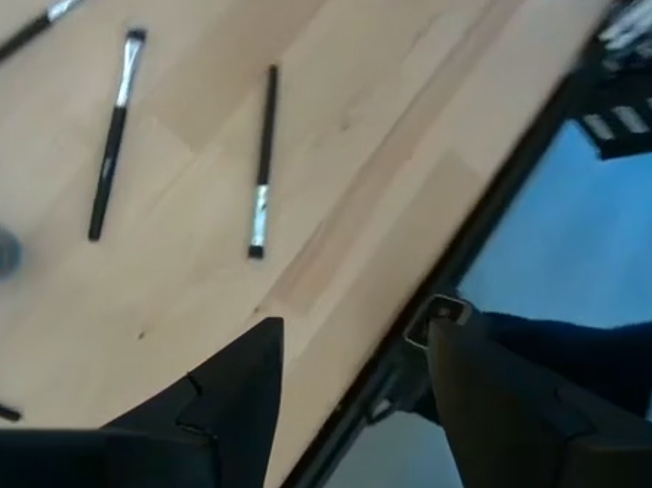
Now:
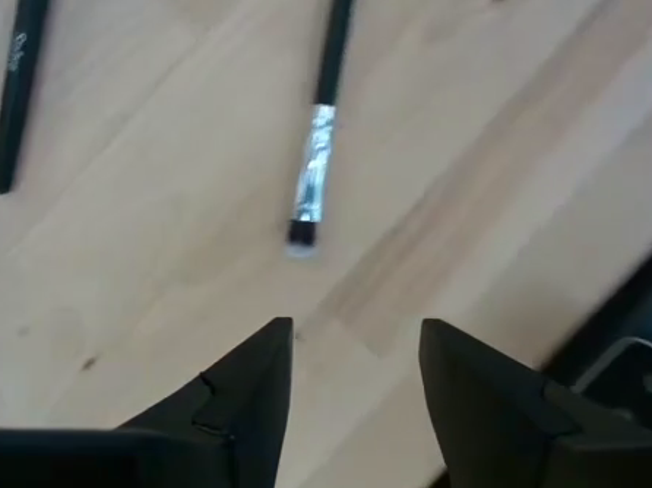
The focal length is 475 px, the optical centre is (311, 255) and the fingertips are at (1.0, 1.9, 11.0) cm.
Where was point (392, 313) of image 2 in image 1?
[308, 292]
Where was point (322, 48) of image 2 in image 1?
[259, 158]
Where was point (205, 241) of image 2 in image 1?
[205, 260]
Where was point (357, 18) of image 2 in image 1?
[275, 142]
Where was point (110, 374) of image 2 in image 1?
[156, 341]
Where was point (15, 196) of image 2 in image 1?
[101, 242]
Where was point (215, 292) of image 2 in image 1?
[211, 288]
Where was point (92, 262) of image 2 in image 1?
[143, 276]
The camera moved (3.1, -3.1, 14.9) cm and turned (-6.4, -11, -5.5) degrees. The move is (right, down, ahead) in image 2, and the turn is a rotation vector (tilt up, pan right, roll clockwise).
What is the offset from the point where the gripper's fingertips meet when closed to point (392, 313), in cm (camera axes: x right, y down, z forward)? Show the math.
Match in image 1: (308, 292)
Lens distortion: small
With the camera's turn undone = (308, 292) rotated by (6.4, 11, 5.5) degrees = (399, 243)
Parallax in y = 243 - 313 = -70 px
Pixels from centre = 243 - 255 = -12 px
Depth = (focal length * move down - pixels from centre * move ahead) / parallax = (475 * (-3.1) - (-12) * 14.9) / (-70) = (-1472.5 - (-178.8)) / (-70) = -1293.7 / (-70) = 18.5 cm
Right of the camera = (x - centre x) * depth / focal length = (392 - 311) * 18.5 / 475 = 3.2 cm
Down from the camera = (y - centre y) * depth / focal length = (313 - 255) * 18.5 / 475 = 2.3 cm
Offset = (right, down, depth) - fingertips = (3.2, 2.3, 18.5) - (1.0, 1.9, 11.0) = (2.2, 0.4, 7.5) cm
Between the fingers? no
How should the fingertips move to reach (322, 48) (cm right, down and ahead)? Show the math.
Match in image 1: (259, 158)
Lens distortion: small
With the camera's turn undone = (259, 158) rotated by (6.4, 11, 5.5) degrees = (363, 101)
Parallax in y = 101 - 48 = 53 px
Pixels from centre = 101 - 255 = -154 px
Depth = (focal length * move down - pixels from centre * move ahead) / parallax = (475 * (-3.1) - (-154) * 14.9) / 53 = (-1472.5 - (-2294.6)) / 53 = 822.1 / 53 = 15.5 cm
Right of the camera = (x - centre x) * depth / focal length = (322 - 311) * 15.5 / 475 = 0.4 cm
Down from the camera = (y - centre y) * depth / focal length = (48 - 255) * 15.5 / 475 = -6.8 cm
Offset = (right, down, depth) - fingertips = (0.4, -6.8, 15.5) - (1.0, 1.9, 11.0) = (-0.6, -8.7, 4.5) cm
Between the fingers? no
